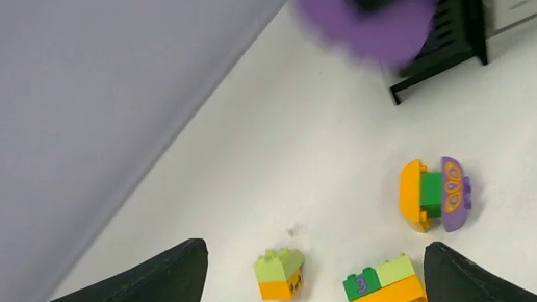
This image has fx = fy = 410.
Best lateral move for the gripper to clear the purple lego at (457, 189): left.
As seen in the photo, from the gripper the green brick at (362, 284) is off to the right.
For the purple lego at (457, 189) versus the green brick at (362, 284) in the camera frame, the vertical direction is up.
